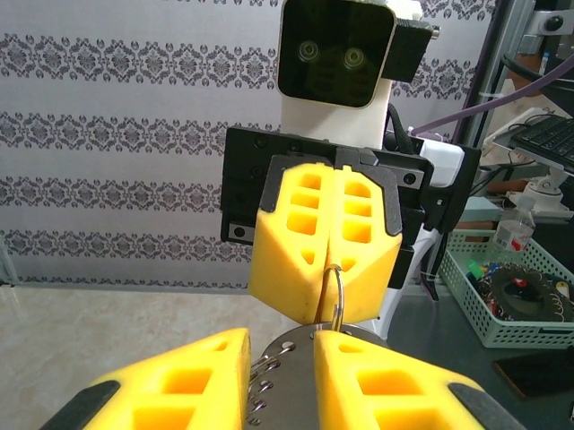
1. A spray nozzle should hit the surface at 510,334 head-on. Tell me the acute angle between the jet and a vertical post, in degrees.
86°
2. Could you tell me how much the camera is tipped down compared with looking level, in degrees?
30°
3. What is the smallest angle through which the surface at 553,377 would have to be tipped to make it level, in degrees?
1°
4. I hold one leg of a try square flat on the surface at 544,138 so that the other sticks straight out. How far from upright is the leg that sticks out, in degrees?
9°
